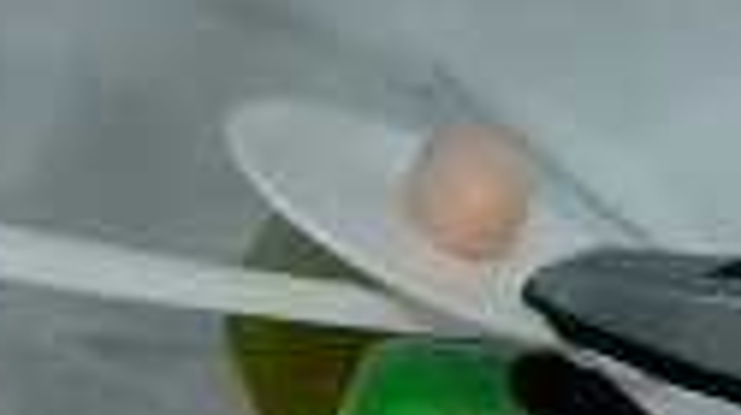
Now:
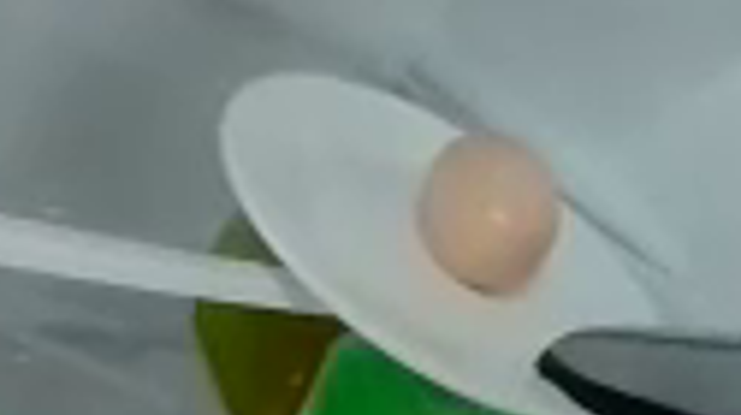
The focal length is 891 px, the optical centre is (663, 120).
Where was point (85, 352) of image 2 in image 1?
[116, 362]
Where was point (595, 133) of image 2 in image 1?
[625, 137]
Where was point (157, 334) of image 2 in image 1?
[186, 344]
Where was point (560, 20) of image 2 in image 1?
[587, 25]
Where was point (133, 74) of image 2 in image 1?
[162, 83]
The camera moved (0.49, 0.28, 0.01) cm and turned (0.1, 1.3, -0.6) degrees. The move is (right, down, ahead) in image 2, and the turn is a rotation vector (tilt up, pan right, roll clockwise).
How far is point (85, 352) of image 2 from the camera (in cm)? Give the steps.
Same point in image 1: (116, 362)
Lens distortion: too large to triangulate
Estimated depth: about 40.5 cm
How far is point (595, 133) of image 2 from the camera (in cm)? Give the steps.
Same point in image 1: (625, 137)
Lens distortion: small
Corrected for the turn = (625, 137) rotated by (-0.1, -1.3, 0.6) degrees = (605, 138)
Parallax in x = 605 - 595 = 10 px
Pixels from centre = 605 - 663 = -58 px
Depth = (focal length * move right - pixels from centre * move ahead) / parallax = (891 * 0.49 - (-58) * 0.01) / 10 = (436.59 - (-0.58)) / 10 = 437.17 / 10 = 43.7 cm
